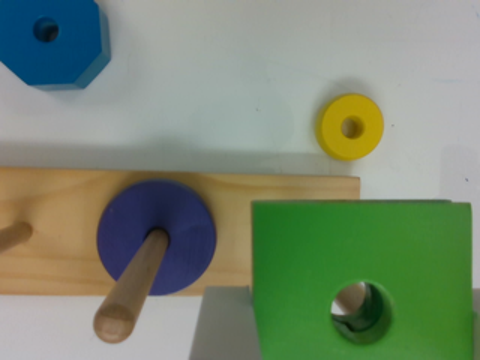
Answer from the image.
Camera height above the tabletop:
33.5 centimeters
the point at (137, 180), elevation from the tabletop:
2.2 centimeters
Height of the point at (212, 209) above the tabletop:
2.0 centimeters
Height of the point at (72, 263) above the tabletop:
2.0 centimeters
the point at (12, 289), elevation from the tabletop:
2.0 centimeters
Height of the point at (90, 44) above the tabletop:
2.7 centimeters
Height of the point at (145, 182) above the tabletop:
3.9 centimeters
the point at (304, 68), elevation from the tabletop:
0.0 centimeters
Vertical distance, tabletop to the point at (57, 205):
2.1 centimeters
